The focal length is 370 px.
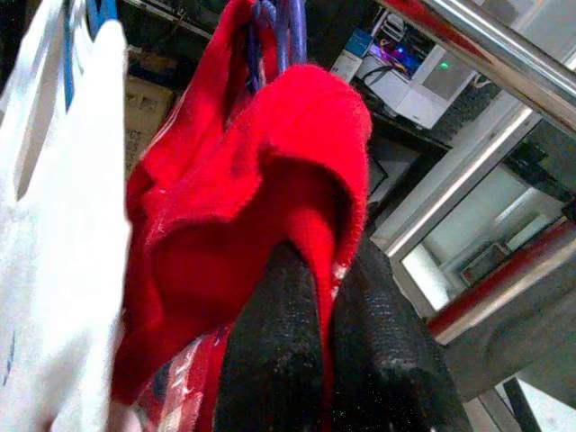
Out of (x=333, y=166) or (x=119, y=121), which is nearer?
(x=333, y=166)

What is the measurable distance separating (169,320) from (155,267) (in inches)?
0.83

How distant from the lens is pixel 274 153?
0.075m

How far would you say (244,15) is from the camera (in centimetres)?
16.2

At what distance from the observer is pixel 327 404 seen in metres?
0.064

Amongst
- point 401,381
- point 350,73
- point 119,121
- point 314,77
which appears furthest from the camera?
point 350,73

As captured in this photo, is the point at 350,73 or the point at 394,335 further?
the point at 350,73

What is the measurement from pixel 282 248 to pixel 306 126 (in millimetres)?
25

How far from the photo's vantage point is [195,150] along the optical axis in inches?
7.53

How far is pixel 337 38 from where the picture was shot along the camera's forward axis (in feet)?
2.895

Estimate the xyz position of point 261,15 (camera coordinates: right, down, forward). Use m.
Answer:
(-0.011, -0.081, 0.150)

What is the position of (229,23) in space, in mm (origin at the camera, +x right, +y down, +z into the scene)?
(-27, -87, 167)

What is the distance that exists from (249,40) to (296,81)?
0.095m

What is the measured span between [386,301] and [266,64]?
0.399ft

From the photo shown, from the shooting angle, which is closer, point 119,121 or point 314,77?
point 314,77

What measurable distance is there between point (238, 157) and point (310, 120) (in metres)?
0.021

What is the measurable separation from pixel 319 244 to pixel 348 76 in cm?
107.0

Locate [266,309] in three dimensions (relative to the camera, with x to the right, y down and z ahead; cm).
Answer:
(-0.4, 1.7, 6.4)

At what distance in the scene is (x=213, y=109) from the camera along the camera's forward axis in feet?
0.608

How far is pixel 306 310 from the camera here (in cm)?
6.3

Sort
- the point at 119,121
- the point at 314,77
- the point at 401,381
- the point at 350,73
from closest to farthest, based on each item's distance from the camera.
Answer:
the point at 401,381
the point at 314,77
the point at 119,121
the point at 350,73

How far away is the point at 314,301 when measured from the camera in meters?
0.066

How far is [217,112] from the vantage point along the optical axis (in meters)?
0.186
